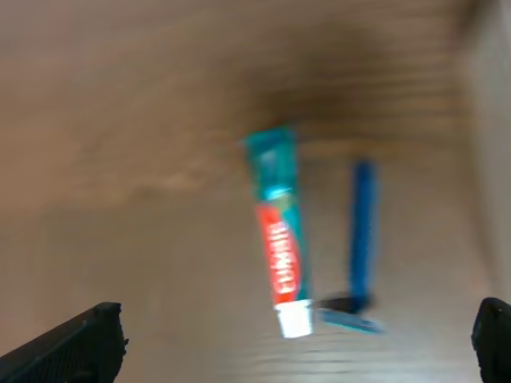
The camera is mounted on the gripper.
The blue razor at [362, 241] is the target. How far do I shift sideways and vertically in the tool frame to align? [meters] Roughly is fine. Move the gripper 0.05 meters right and 0.07 meters down.
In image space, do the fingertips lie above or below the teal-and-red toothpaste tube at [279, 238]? In the photo, the fingertips are below the teal-and-red toothpaste tube at [279, 238].
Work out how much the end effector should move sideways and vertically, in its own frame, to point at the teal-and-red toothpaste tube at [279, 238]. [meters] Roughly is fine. Move 0.01 meters left and 0.06 meters down.
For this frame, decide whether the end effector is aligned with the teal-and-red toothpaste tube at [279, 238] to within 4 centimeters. No
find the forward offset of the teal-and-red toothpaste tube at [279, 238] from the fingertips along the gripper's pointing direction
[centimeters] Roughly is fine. Estimated 14 centimeters.
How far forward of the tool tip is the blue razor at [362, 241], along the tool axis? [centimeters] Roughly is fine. Looks like 15 centimeters.
